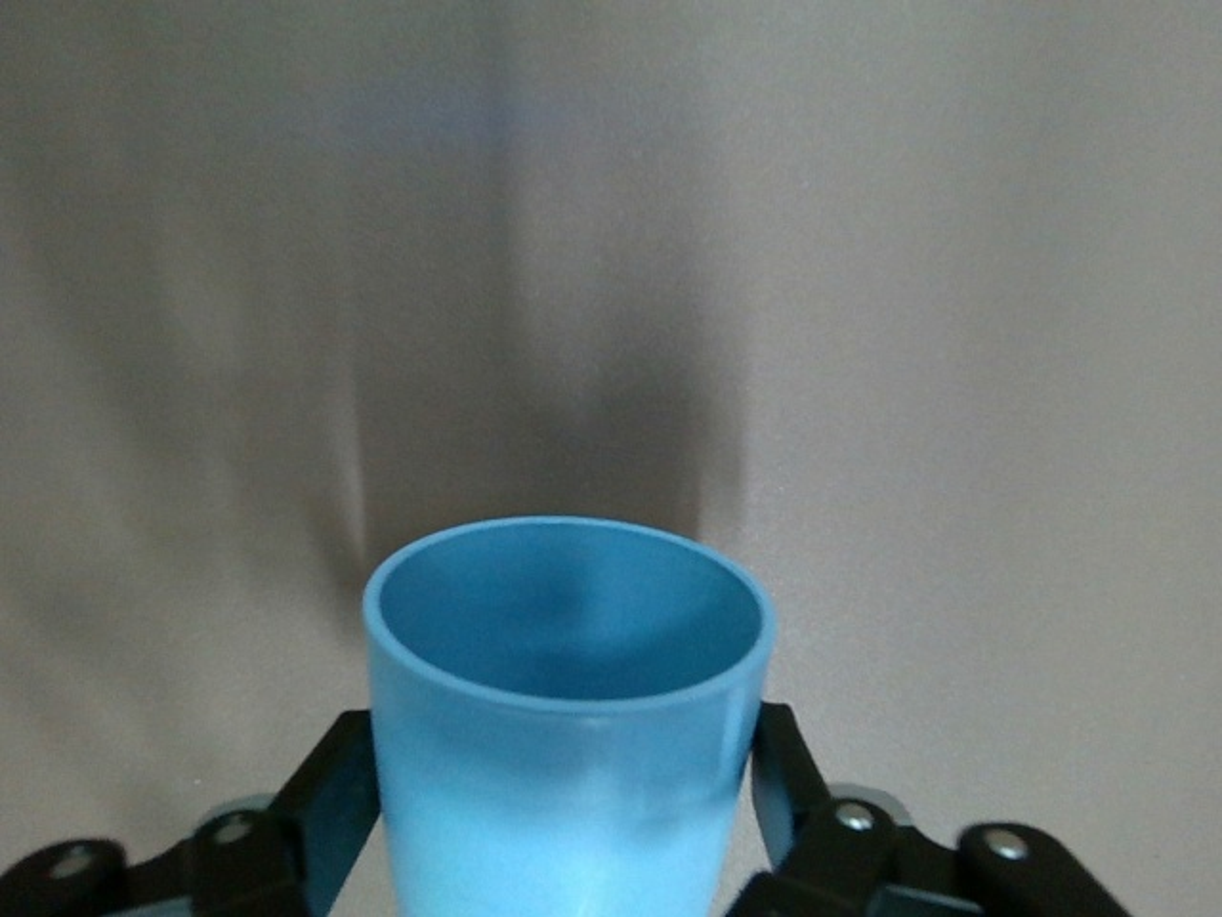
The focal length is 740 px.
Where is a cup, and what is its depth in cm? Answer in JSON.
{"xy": [566, 663], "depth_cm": 18.3}
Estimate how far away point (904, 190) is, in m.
0.17
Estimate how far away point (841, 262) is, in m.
0.17
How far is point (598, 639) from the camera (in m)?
0.18
